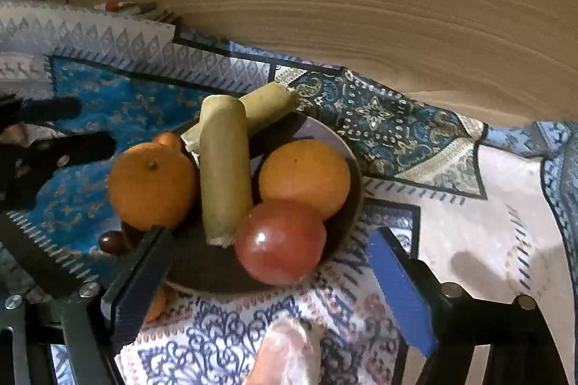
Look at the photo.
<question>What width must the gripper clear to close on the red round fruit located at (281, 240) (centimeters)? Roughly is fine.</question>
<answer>5 cm wide.</answer>
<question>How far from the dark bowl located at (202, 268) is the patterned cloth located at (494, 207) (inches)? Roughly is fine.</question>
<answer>Roughly 10 in in a straight line.</answer>
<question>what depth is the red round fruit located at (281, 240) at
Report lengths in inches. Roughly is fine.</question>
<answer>Its depth is about 6 in.</answer>
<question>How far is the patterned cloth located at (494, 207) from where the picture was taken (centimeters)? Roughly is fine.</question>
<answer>About 20 cm.</answer>
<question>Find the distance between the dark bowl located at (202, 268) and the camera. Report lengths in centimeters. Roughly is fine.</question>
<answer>Its depth is about 17 cm.</answer>
